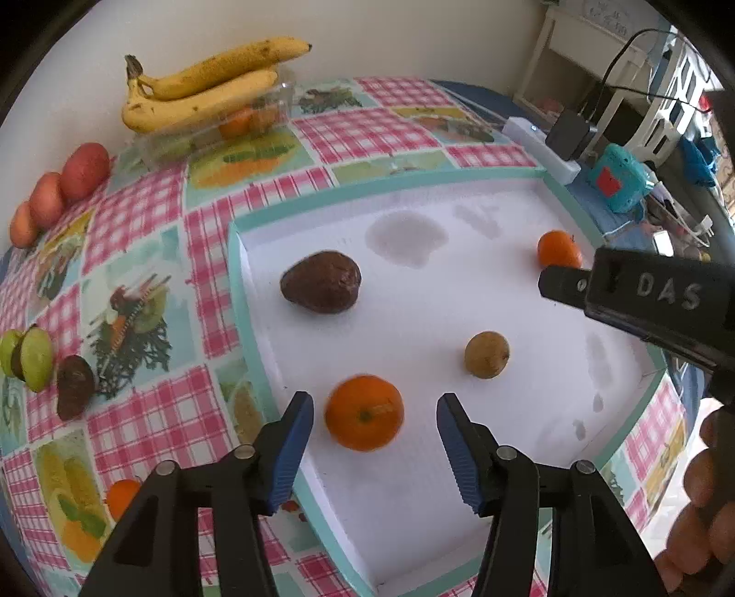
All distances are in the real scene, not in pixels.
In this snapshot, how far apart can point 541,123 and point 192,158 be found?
57.5 cm

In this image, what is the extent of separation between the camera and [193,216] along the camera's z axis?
0.586ft

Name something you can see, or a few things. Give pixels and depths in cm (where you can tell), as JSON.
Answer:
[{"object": "dark fruit", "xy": [74, 387]}, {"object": "dark brown avocado", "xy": [321, 281], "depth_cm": 14.2}, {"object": "orange", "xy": [121, 498]}, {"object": "small yellow-brown fruit", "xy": [487, 355], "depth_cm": 13.9}, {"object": "white tray", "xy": [413, 528], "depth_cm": 12.1}]

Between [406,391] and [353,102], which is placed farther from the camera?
[353,102]

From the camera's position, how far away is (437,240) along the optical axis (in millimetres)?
193

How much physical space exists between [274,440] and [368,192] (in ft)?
0.53

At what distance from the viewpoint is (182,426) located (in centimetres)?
12.9

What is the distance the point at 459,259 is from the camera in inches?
7.42

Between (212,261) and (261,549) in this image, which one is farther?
(212,261)

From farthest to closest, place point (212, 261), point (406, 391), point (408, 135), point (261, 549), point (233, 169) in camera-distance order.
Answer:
point (408, 135), point (233, 169), point (212, 261), point (406, 391), point (261, 549)

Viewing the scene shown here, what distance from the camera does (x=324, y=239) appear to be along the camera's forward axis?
7.17 inches

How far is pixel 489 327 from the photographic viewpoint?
17.1 cm

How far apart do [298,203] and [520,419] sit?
0.635ft

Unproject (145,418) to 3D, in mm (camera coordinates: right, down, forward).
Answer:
(-141, 59, 125)

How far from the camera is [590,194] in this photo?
0.901 ft

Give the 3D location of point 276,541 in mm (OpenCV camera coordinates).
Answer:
(-51, 118, 112)

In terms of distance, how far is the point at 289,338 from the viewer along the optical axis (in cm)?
15.4

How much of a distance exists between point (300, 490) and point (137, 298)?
17.5cm
